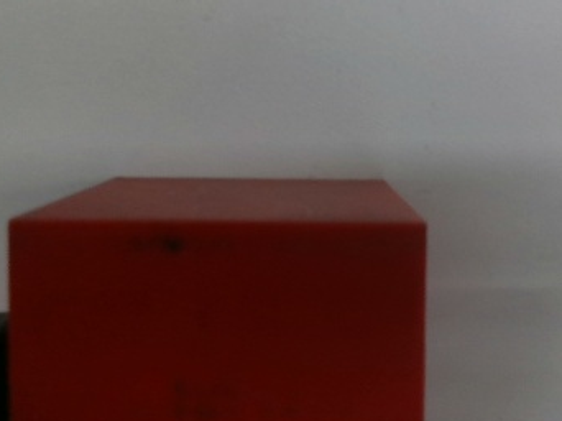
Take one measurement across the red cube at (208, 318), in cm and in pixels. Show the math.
Real size ≈ 5.2 cm
Opposite edges: (10, 318), (423, 318)
Size in the image = 423 − 10 = 413 px
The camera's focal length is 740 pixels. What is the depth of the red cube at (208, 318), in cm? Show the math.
Distance from the camera = focal length × real size ÷ size in the image = 740 × 5.2 ÷ 413 = 9.3 cm
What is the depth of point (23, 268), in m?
0.092
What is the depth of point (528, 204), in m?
0.147
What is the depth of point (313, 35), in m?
0.144
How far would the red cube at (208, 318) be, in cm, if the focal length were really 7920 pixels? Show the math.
Distance from the camera = focal length × real size ÷ size in the image = 7920 × 5.2 ÷ 413 = 99.7 cm
